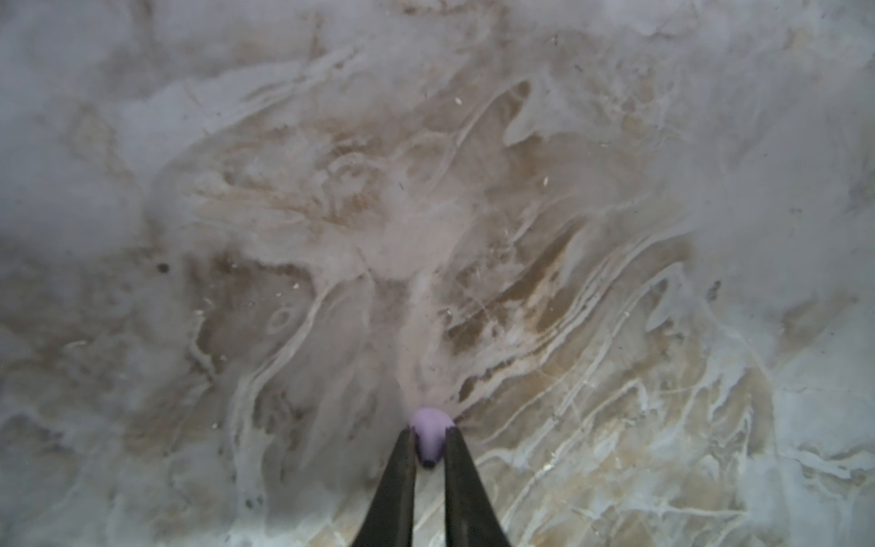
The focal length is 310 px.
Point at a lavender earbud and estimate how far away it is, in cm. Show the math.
Pixel: (429, 438)
Edges: (427, 407), (441, 457)
Size in pixels = sqrt((441 - 427)^2 + (457 - 407)^2) = 52 px
True size ≈ 1.8 cm
Depth = focal length * true size / size in pixels = 310 * 1.8 / 52 = 10.7 cm
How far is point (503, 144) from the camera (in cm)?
10.5
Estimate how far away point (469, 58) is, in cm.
10.0
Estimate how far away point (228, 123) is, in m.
0.085
